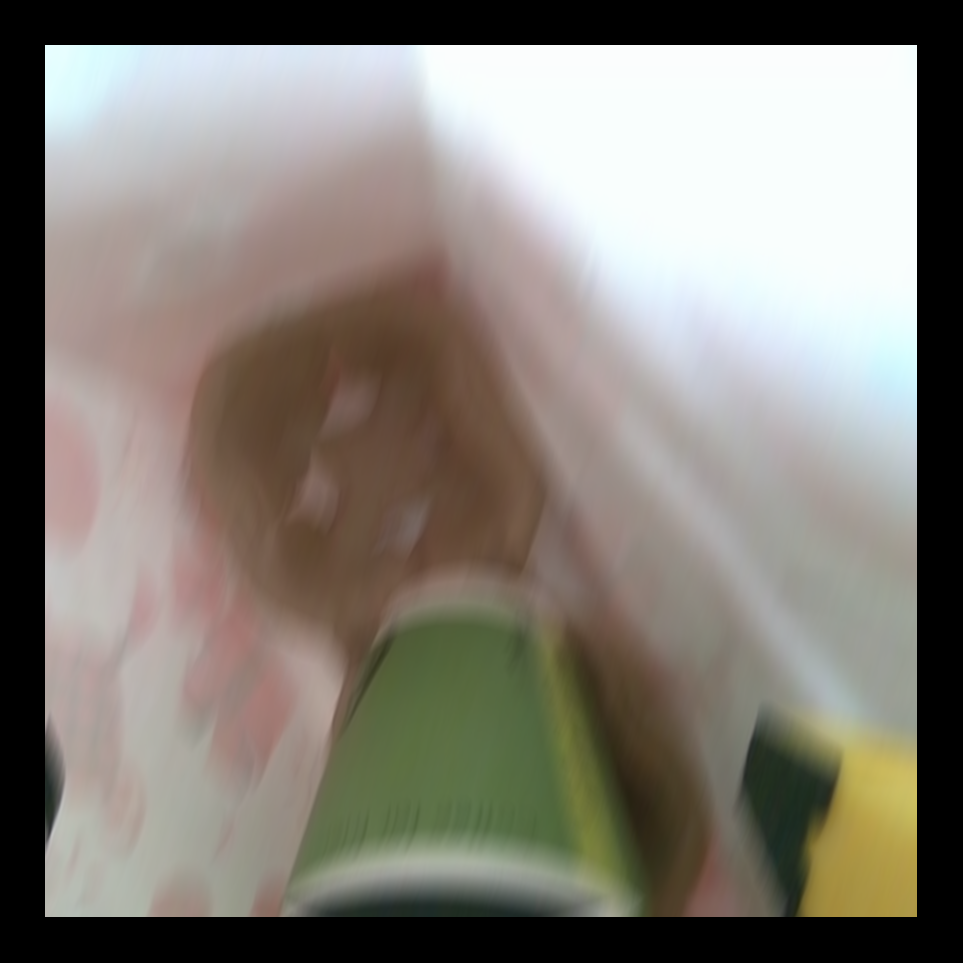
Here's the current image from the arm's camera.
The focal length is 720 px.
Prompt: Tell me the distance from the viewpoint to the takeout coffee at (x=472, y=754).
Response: Estimated at 0.145 m.

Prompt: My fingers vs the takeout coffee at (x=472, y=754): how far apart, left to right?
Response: 0.015 m to the right.

